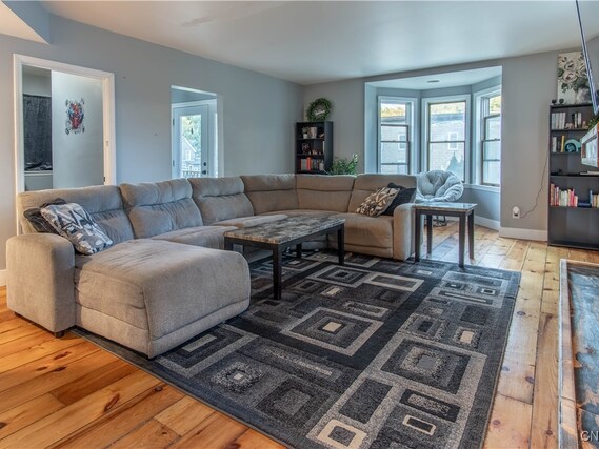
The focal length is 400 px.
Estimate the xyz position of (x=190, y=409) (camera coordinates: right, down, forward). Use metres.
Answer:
(-0.48, 0.81, 1.75)

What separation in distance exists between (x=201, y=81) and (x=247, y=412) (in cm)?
472

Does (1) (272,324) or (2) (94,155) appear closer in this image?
(1) (272,324)

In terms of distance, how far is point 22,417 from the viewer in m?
1.68

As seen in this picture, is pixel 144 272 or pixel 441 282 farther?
pixel 441 282

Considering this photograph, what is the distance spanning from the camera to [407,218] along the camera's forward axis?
4.28 meters

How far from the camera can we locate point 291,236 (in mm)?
3199

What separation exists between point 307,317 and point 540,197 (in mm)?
4391

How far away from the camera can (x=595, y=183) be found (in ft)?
16.7

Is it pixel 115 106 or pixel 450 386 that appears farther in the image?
pixel 115 106

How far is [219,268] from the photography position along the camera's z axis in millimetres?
2479

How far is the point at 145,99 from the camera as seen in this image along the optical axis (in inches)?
183

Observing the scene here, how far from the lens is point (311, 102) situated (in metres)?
7.41

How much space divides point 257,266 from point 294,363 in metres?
2.01

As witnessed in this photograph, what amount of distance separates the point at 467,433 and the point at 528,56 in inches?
214

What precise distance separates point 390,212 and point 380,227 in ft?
1.08

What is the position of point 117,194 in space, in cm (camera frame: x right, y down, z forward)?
(-156, -26, 339)

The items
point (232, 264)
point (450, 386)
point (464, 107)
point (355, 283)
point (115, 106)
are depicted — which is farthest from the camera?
point (464, 107)

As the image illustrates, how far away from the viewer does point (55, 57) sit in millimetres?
3772

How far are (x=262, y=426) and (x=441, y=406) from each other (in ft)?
2.58

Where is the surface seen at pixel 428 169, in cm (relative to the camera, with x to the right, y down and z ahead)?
(242, -102, 760)

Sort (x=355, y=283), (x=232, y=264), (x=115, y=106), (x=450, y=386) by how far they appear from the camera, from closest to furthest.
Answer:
(x=450, y=386) < (x=232, y=264) < (x=355, y=283) < (x=115, y=106)

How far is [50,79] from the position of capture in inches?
213
